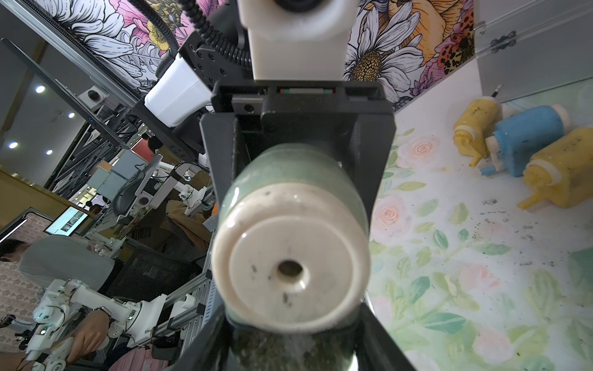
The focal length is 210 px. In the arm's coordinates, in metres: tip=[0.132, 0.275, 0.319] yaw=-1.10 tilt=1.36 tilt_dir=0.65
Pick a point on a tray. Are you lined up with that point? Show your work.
Tray: at (289, 351)
Where the gripper would land if it went straight down: (292, 312)
Gap right in the picture ≈ 0.007 m
Gap up in the picture ≈ -0.017 m
Picture right, in the arm's axes = (cos(yaw), sin(yaw)) = (cos(-1.10), sin(-1.10)) = (0.454, -0.891)
Picture up, in the arm's axes = (-sin(yaw), cos(yaw)) = (0.891, 0.454)
Move = gap right * picture right + gap up * picture up = 0.007 * (0.454, -0.891) + (-0.017) * (0.891, 0.454) = (-0.012, -0.014) m
Target = tip + move = (0.132, 0.275) + (-0.012, -0.014) = (0.120, 0.261) m
Distance to move = sqrt((-0.012)^2 + (-0.014)^2) = 0.018 m
Lined up (within 0.02 m)? 0.018 < 0.02, so yes
